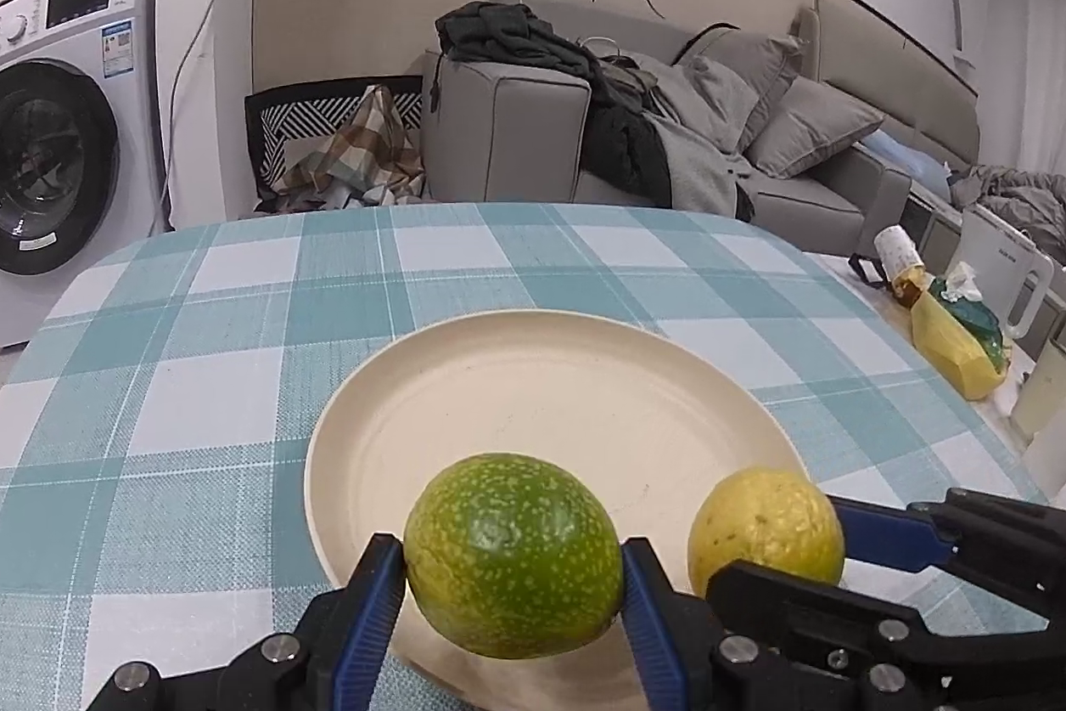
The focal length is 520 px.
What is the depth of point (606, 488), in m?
0.210
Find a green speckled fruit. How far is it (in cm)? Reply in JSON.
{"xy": [513, 557], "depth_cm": 9.7}
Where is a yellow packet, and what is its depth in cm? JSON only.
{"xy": [949, 343], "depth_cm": 47.4}
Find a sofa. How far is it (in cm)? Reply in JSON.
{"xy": [801, 208], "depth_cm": 111.2}
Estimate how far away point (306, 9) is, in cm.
107.0
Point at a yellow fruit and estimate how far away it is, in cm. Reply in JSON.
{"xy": [766, 530], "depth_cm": 11.7}
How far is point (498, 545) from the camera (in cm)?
9.8
